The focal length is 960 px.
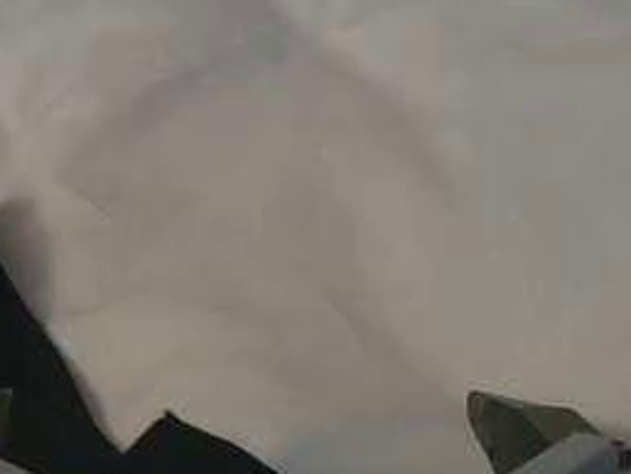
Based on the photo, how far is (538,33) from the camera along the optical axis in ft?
1.005

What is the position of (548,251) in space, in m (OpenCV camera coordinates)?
(0.056, 0.003, 0.245)

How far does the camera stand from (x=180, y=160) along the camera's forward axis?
31.4 cm

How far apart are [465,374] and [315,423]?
36mm

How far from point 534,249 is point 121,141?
0.499 ft

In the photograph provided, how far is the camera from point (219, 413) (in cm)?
23.8

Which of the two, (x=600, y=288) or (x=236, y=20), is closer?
(x=600, y=288)

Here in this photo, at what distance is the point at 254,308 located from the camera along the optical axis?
0.855 ft

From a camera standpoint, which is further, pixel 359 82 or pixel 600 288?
pixel 359 82

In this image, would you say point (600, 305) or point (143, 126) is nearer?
point (600, 305)

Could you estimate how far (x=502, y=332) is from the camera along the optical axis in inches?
9.16

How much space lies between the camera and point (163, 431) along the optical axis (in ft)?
0.752

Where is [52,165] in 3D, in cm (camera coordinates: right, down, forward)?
(-9.3, -2.5, 33.2)

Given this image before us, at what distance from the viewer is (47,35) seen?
0.397 metres

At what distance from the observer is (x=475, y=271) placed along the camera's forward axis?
248 millimetres

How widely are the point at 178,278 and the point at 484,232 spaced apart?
0.285ft

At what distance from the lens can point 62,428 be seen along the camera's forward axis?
0.787 feet

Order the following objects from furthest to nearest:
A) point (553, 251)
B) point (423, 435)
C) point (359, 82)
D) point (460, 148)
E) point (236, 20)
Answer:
point (236, 20) > point (359, 82) > point (460, 148) > point (553, 251) > point (423, 435)

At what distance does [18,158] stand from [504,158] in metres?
0.175

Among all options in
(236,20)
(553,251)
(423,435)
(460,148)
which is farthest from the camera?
(236,20)

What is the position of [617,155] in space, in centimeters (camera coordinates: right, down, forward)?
(7.8, -2.1, 26.0)

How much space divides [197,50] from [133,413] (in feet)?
0.527

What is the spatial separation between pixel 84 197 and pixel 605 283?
0.167 m
